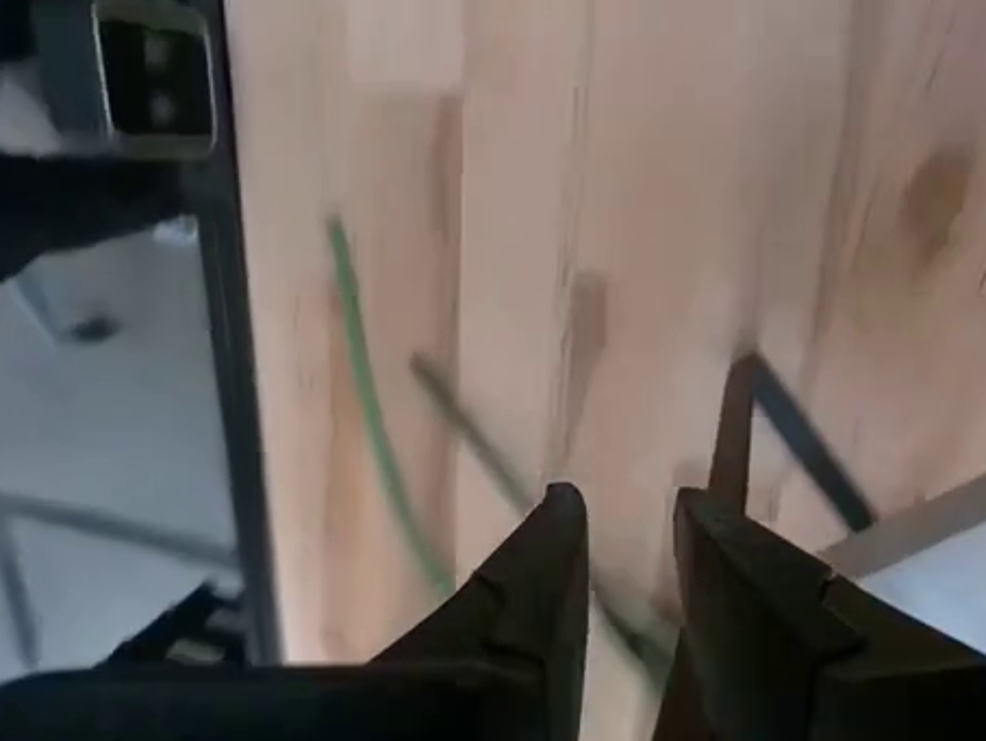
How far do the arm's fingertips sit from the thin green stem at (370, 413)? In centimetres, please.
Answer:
~20.7 cm
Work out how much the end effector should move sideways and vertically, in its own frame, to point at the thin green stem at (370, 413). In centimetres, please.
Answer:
left 9.6 cm, down 5.5 cm
